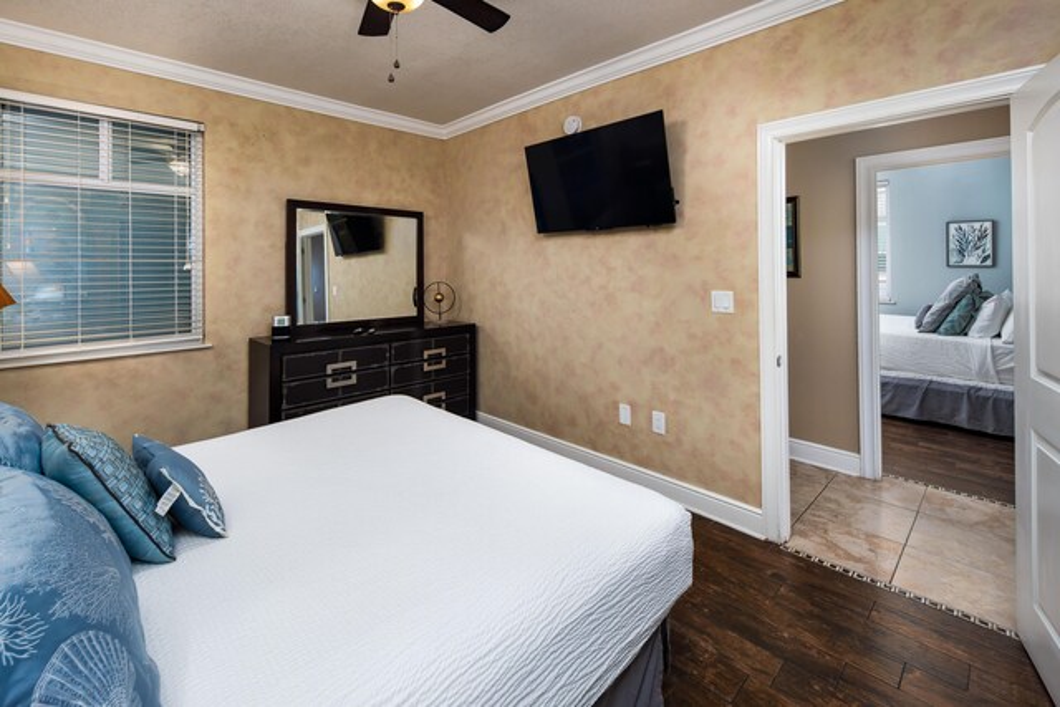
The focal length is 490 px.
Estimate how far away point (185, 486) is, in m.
1.326
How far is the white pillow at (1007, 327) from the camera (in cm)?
413.9
